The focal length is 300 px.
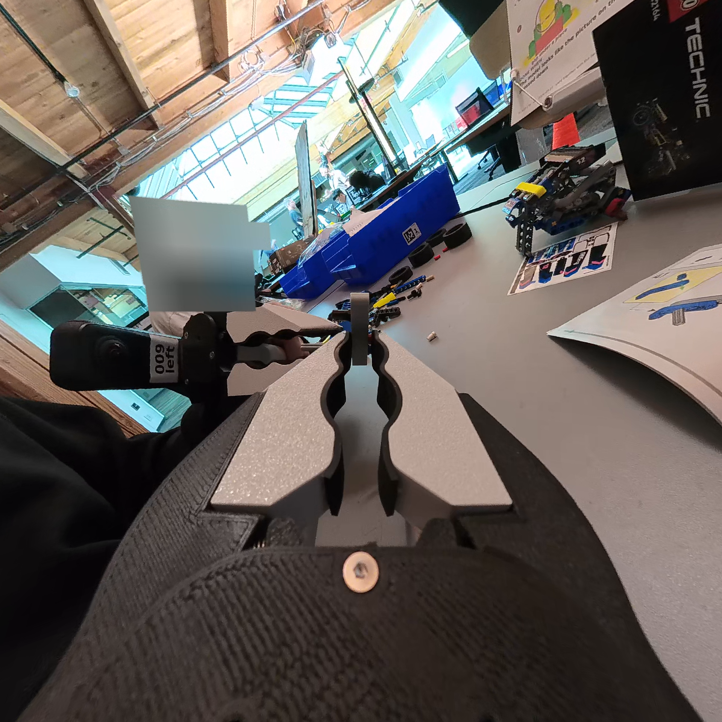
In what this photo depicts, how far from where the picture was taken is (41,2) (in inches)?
93.89

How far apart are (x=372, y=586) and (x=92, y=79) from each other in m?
5.215

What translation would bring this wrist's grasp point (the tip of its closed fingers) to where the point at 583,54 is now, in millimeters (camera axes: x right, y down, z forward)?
(234, -308, 166)

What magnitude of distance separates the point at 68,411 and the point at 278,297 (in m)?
0.879

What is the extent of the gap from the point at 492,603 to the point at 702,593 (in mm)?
103

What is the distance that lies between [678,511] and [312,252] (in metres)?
0.999

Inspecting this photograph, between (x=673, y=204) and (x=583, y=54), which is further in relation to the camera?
(x=583, y=54)

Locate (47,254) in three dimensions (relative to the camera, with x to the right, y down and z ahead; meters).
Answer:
(-4.567, -1.546, 4.409)

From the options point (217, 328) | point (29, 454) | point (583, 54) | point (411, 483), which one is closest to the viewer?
point (411, 483)

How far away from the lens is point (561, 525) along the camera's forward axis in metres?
0.060

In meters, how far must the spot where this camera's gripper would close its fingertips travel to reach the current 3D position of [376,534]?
0.118

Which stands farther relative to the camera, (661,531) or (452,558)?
(661,531)

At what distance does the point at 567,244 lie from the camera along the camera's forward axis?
0.972 ft

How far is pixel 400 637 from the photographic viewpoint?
43 millimetres

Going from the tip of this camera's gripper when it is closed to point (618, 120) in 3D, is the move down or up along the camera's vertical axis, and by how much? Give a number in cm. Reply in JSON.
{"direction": "up", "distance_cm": 18.3}

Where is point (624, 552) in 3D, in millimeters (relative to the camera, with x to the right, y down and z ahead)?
(95, 69, 110)

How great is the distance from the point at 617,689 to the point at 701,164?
34.9 centimetres

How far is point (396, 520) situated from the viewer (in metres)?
0.176

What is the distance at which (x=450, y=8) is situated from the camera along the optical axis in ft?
4.906

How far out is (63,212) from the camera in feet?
13.246

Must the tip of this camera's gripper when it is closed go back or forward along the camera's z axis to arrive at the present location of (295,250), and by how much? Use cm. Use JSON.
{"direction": "forward", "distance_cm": 164.4}

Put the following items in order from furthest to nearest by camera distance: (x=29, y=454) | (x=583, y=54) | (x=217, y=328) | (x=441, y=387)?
1. (x=583, y=54)
2. (x=29, y=454)
3. (x=217, y=328)
4. (x=441, y=387)

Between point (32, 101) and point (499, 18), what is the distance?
429.8 cm

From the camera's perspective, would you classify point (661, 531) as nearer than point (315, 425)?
No

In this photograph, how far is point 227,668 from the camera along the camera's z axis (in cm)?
4.0

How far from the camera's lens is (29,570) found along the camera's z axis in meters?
0.191

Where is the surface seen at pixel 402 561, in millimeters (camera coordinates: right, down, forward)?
(7, 34, 51)
